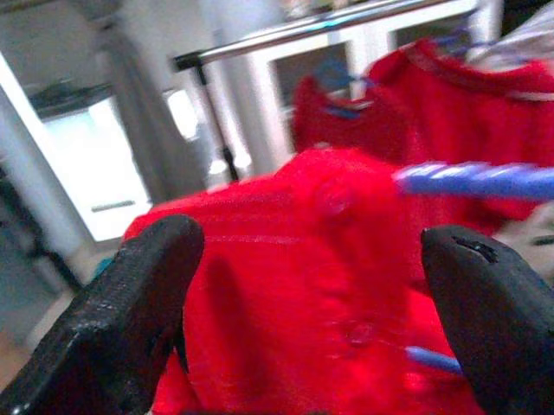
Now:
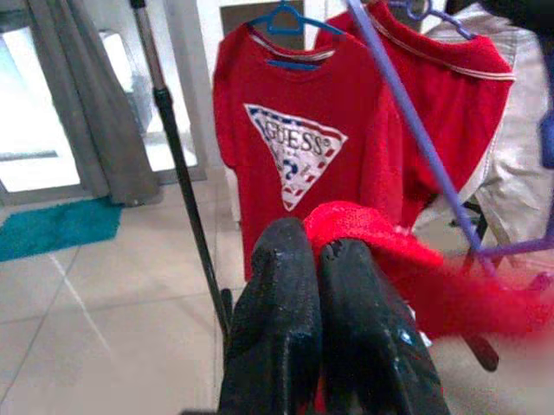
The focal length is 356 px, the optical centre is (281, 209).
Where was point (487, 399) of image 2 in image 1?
out of view
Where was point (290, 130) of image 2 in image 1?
hidden
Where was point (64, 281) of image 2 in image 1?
hidden
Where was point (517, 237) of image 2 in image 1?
out of view
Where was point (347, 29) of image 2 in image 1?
[391, 70]
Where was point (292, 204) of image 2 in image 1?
hidden
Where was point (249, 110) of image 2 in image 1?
hidden
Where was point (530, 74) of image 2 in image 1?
out of view
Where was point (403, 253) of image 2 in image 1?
on the gripper
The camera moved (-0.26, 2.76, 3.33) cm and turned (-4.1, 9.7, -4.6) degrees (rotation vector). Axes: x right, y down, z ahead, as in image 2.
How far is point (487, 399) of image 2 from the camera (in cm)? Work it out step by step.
In image 1: out of view, so can't triangulate
Depth by eye ≈ 86.0 cm
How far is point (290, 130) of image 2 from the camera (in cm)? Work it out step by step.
In image 1: hidden, so can't triangulate
Depth by eye ≈ 61.7 cm
